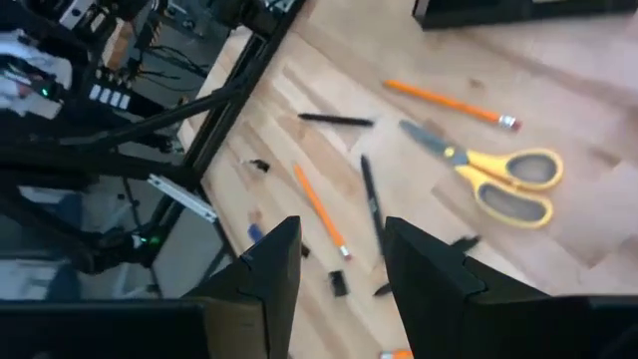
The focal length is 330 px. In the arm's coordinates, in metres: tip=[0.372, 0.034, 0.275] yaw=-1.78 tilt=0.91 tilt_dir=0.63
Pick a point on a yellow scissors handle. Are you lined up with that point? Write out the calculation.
Yellow scissors handle: pixel (523, 209)
Going straight down, the gripper lands at: (530, 238)
Error right in the image: about -0.002 m
Error up in the image: about 0.028 m
Image right, in the arm's axes = (cos(yaw), sin(yaw)) = (cos(-1.78), sin(-1.78)) = (-0.208, -0.978)
Image up, in the arm's axes = (-sin(yaw), cos(yaw)) = (0.978, -0.208)
Move = error right * image right + error up * image up = -0.002 * (-0.208, -0.978) + 0.028 * (0.978, -0.208) = (0.028, -0.004) m
Target = tip + move = (0.372, 0.034) + (0.028, -0.004) = (0.400, 0.030) m
Distance to move = sqrt(0.028^2 + (-0.004)^2) = 0.028 m
Lined up (within 0.02 m)? 0.028 >= 0.02, so no
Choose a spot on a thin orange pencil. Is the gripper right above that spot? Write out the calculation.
Thin orange pencil: pixel (337, 238)
Going straight down, the gripper lands at: (530, 238)
Error right in the image: about -0.228 m
Error up in the image: about 0.002 m
Image right, in the arm's axes = (cos(yaw), sin(yaw)) = (cos(-1.78), sin(-1.78)) = (-0.208, -0.978)
Image up, in the arm's axes = (-sin(yaw), cos(yaw)) = (0.978, -0.208)
Move = error right * image right + error up * image up = -0.228 * (-0.208, -0.978) + 0.002 * (0.978, -0.208) = (0.049, 0.223) m
Target = tip + move = (0.372, 0.034) + (0.049, 0.223) = (0.421, 0.257) m
Distance to move = sqrt(0.049^2 + 0.223^2) = 0.228 m
Lined up (within 0.02 m)? 0.228 >= 0.02, so no
